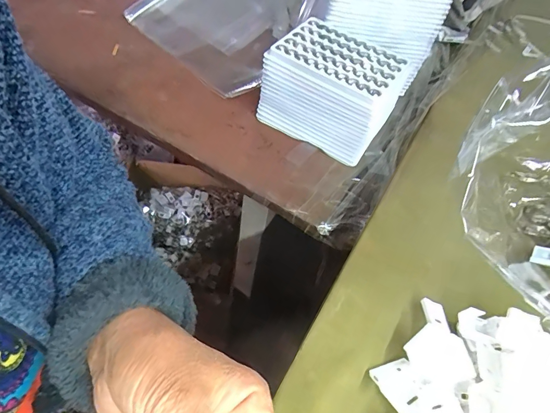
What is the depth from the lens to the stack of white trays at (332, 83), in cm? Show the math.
Edge pixels: (263, 56), (388, 118)
Actual size across the view ≈ 15.0 cm
Size in the image = √((388 - 263)² + (118 - 56)²) = 140 px
Focal length ≈ 380 px
Distance = focal length · actual size / size in the image = 380 · 15.0 / 140 = 40.7 cm
